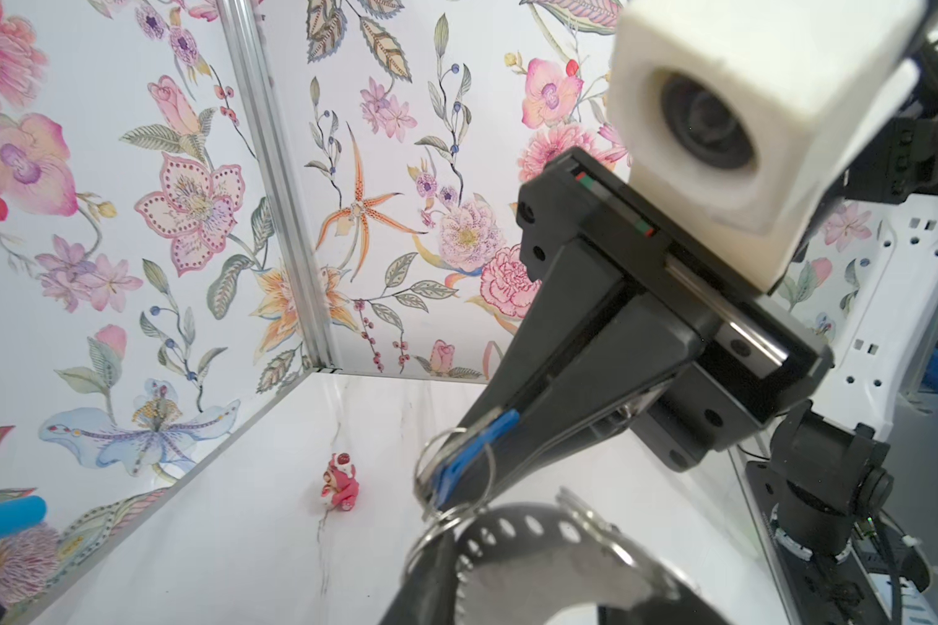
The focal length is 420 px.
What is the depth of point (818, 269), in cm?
63.7
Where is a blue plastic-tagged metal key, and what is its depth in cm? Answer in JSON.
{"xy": [447, 474], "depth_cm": 9.7}
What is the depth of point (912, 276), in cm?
34.5
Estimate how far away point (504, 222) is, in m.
0.695
